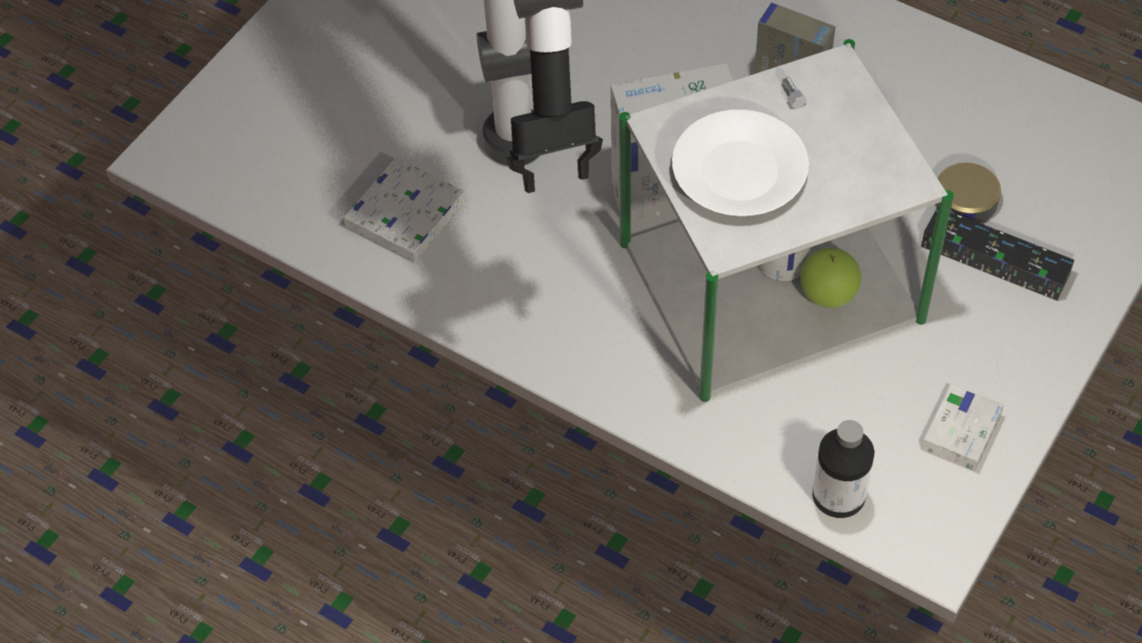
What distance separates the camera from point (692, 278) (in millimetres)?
2549

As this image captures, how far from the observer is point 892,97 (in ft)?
8.945

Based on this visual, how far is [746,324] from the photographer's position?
8.223 ft

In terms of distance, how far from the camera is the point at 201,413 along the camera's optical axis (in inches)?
129.46

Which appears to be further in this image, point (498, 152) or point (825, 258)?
point (498, 152)

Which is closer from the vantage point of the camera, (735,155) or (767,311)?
(735,155)

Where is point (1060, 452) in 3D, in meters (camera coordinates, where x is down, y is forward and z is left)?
(0.214, 3.204, -0.800)

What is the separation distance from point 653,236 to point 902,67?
1.525ft

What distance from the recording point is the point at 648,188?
2.569 meters

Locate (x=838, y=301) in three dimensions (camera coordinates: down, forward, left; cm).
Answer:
(-2.5, 247.8, -33.8)

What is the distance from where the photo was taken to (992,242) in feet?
8.324

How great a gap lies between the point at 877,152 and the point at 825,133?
6.6 cm

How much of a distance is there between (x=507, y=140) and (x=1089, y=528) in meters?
1.176

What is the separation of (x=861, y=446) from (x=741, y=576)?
2.853 ft

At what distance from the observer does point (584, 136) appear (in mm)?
2235

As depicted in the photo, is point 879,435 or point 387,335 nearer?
point 879,435

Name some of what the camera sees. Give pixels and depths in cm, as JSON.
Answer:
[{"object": "plate", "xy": [740, 162], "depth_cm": 233.0}]

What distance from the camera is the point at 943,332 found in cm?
250.4
